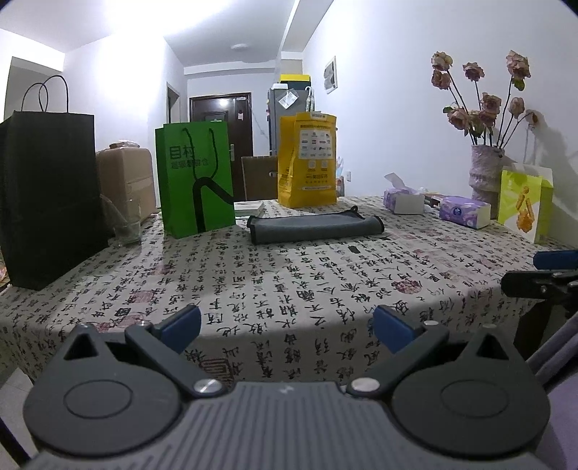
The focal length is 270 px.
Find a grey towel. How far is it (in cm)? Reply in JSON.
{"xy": [285, 234], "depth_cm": 55.0}
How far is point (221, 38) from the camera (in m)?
3.067
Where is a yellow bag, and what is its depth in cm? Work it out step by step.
Pixel: (306, 180)
Endpoints: (278, 160), (335, 160)
Size in pixels = 335 - 278 = 57 px
Actual size ≈ 19.6 cm
Depth = focal length × actual size / size in pixels = 270 × 19.6 / 57 = 92.8 cm
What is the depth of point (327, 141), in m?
0.833
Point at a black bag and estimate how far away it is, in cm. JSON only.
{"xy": [59, 229], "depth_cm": 39.0}
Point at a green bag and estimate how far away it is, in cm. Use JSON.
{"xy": [193, 163], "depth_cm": 59.4}
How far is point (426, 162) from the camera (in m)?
1.198
